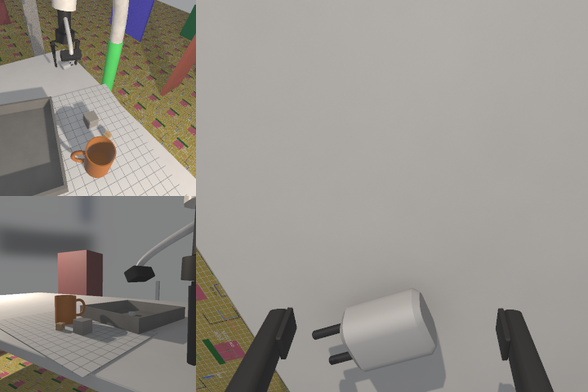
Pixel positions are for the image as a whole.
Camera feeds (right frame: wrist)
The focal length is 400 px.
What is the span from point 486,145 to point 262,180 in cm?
9.5

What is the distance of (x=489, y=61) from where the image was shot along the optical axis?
146 millimetres

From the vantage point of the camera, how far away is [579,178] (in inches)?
6.53

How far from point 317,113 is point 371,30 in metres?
0.037

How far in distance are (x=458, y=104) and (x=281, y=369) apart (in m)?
0.175

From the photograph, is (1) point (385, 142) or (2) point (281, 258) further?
(2) point (281, 258)

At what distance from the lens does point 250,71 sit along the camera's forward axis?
151 mm

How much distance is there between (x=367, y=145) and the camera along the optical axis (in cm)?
16.3

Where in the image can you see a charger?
[385,330]

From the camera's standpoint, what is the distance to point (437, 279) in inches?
7.62

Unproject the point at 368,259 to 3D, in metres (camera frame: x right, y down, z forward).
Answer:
(-0.011, 0.030, 0.189)

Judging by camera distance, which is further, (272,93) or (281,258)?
(281,258)

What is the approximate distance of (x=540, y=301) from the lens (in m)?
0.198

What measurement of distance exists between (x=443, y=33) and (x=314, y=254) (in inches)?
4.40

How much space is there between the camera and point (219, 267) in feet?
0.638

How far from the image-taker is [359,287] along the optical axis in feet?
0.647

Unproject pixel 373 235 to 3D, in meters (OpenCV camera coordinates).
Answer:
(-0.008, 0.018, 0.183)
